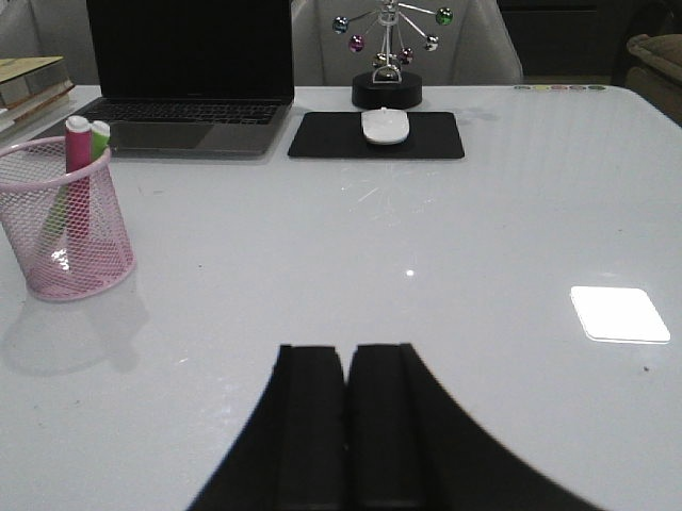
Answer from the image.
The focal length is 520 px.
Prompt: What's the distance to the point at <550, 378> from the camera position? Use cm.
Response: Roughly 32.1 cm.

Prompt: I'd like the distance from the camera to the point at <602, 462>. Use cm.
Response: Approximately 27.3 cm.

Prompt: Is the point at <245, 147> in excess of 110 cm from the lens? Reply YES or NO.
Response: NO.

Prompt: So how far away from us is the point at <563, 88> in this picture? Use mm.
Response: I'd say 816 mm.

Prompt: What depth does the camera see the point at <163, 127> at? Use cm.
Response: The depth is 68.7 cm.

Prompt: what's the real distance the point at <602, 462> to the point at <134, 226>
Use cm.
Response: It's about 41.3 cm.

